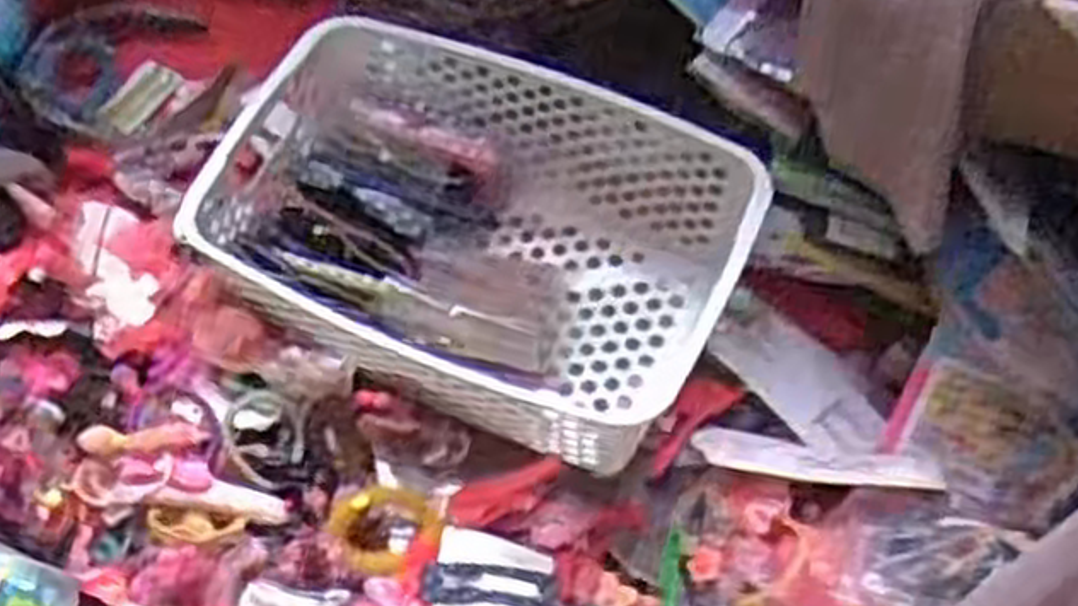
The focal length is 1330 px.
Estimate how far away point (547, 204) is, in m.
0.739
